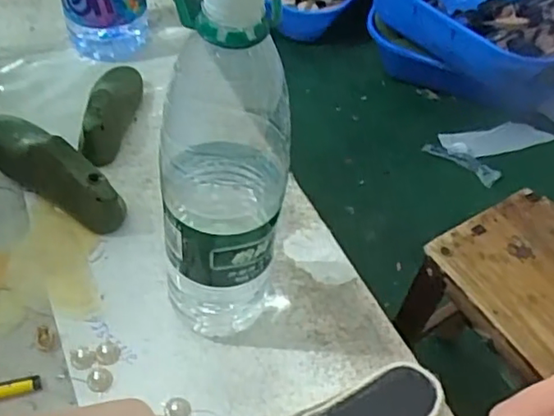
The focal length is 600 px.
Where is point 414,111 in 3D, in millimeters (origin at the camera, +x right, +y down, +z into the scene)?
(362, -253, 1598)

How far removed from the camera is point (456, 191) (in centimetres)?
147.2

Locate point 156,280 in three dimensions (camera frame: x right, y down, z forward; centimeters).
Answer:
(-11.2, 6.7, 55.7)

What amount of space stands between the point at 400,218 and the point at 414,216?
0.037 metres

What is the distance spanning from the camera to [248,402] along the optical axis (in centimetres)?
49.8

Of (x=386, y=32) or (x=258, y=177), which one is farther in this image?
(x=386, y=32)

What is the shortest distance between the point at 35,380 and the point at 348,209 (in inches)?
39.01

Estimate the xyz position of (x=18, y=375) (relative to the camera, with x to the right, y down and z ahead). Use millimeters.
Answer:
(-214, 138, 492)

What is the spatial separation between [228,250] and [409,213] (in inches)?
41.51

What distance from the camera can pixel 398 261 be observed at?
1.321m

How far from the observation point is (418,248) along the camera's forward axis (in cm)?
134.3

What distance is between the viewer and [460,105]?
5.268 feet

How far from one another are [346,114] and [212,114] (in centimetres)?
118.2

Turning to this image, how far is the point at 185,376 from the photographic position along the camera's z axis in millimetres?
505

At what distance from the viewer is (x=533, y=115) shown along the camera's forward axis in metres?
1.628

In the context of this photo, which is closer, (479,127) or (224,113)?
(224,113)

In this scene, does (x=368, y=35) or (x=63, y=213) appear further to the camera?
(x=368, y=35)

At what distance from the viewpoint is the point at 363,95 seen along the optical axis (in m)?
1.607

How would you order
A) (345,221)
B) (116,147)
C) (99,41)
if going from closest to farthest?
(116,147)
(99,41)
(345,221)

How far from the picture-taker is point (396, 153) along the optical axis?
1.507m

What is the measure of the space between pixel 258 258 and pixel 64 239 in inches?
9.23

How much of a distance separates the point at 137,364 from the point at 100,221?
0.476ft

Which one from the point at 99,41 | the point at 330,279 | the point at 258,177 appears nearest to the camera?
the point at 258,177
